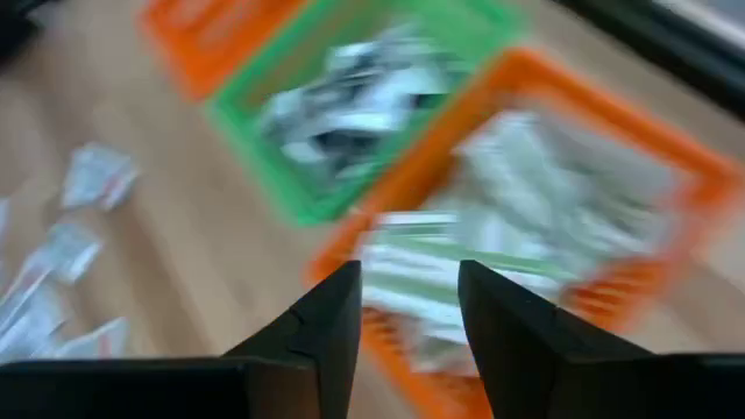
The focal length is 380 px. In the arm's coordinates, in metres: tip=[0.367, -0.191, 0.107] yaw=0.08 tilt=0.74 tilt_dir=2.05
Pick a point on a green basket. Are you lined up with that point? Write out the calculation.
Green basket: at (469, 27)
Where the gripper would land if lowered vertically: (449, 292)
Error right in the picture ≈ 0.017 m
Error up in the picture ≈ 0.150 m
Picture right, in the arm's axes = (cos(yaw), sin(yaw)) = (cos(0.08), sin(0.08)) = (0.997, 0.080)
Picture up, in the arm's axes = (-sin(yaw), cos(yaw)) = (-0.080, 0.997)
Move = error right × picture right + error up × picture up = 0.017 × (0.997, 0.080) + 0.150 × (-0.080, 0.997) = (0.005, 0.151) m
New position = tip + move = (0.367, -0.191) + (0.005, 0.151) = (0.372, -0.040) m
Distance to move = √(0.005² + 0.151²) = 0.151 m
Lined up (within 0.02 m)? 0.151 ≥ 0.02, so no
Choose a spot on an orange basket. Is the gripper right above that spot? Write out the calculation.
Orange basket: at (607, 300)
Where the gripper would land if lowered vertically: (449, 292)
Error right in the picture ≈ 0.064 m
Error up in the picture ≈ -0.003 m
Picture right, in the arm's axes = (cos(yaw), sin(yaw)) = (cos(0.08), sin(0.08)) = (0.997, 0.080)
Picture up, in the arm's axes = (-sin(yaw), cos(yaw)) = (-0.080, 0.997)
Move = error right × picture right + error up × picture up = 0.064 × (0.997, 0.080) + (-0.003) × (-0.080, 0.997) = (0.064, 0.002) m
New position = tip + move = (0.367, -0.191) + (0.064, 0.002) = (0.431, -0.189) m
Distance to move = √(0.064² + 0.002²) = 0.064 m
Lined up (within 0.02 m)? 0.064 ≥ 0.02, so no
